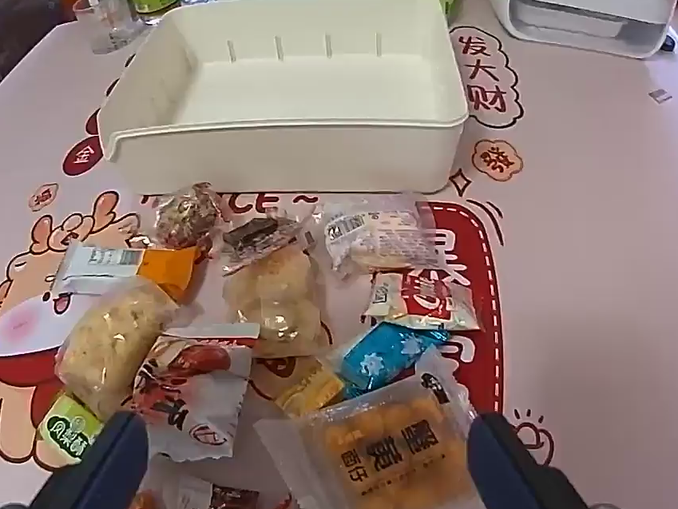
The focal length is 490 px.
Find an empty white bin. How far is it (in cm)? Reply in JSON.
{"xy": [298, 135], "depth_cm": 36.3}
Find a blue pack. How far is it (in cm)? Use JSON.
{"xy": [386, 359], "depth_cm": 31.5}
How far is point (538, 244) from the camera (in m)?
0.372
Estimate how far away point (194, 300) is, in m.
0.380
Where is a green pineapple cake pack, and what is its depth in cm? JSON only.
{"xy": [70, 427], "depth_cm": 31.1}
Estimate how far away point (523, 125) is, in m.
0.453
